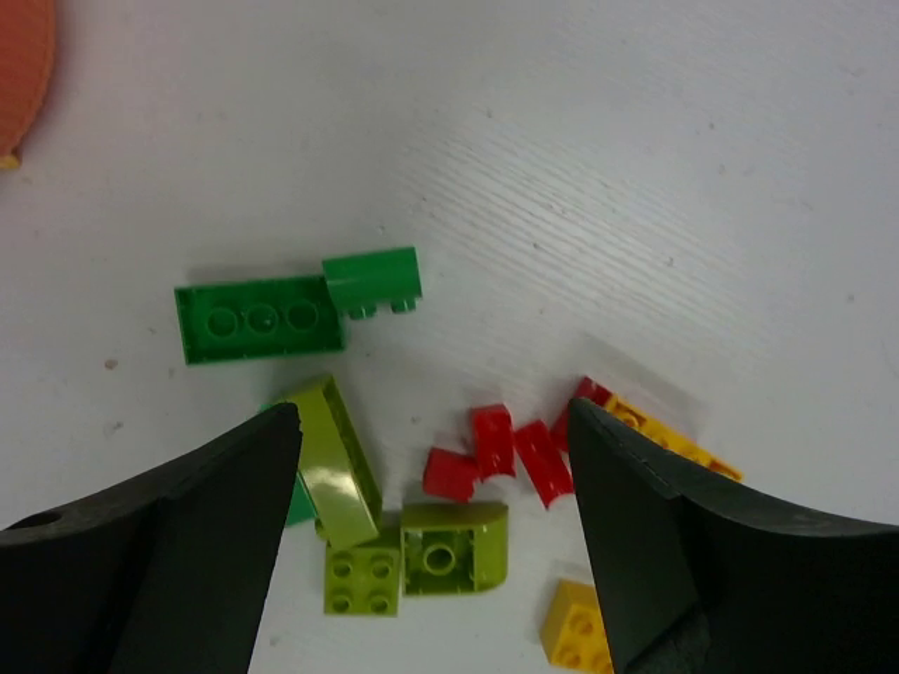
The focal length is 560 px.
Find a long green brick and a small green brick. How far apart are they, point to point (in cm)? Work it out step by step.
Long green brick: pixel (260, 320), depth ≈ 22.3 cm
Small green brick: pixel (372, 277), depth ≈ 18.8 cm
Gap across the image ≈ 5.2 cm
Depth gap = 22.3 - 18.8 = 3.5 cm
Total distance = √(gap across the image² + depth gap²) = √(5.2² + 3.5²) = 6.3 cm
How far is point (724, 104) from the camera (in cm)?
23.3
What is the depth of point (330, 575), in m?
0.230
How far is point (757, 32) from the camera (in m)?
0.229
